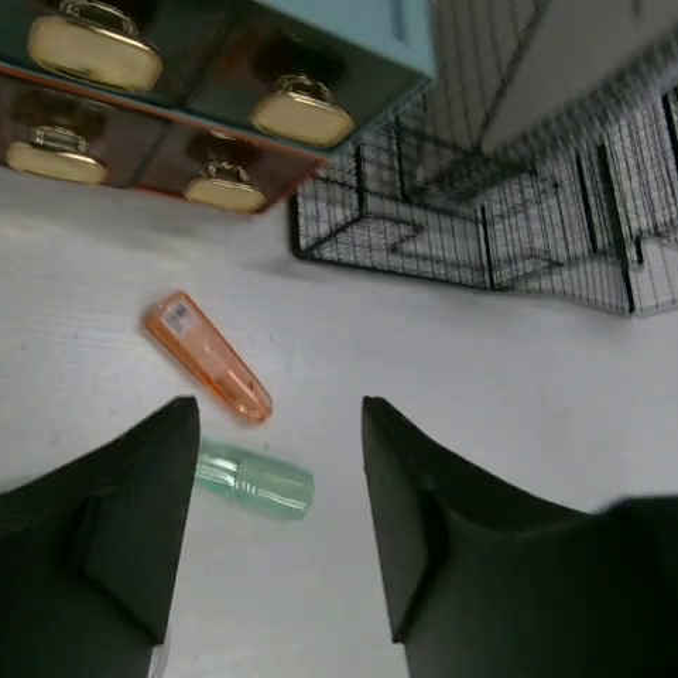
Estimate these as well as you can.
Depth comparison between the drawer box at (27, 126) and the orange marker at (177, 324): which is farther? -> The orange marker is the more distant one.
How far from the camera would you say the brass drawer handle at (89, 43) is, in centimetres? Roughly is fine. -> It's roughly 18 cm from the lens.
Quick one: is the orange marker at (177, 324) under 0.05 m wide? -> Yes.
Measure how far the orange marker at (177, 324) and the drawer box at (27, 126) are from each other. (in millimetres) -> Just about 109 mm.
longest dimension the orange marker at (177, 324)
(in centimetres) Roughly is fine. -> Somewhere around 8 cm.
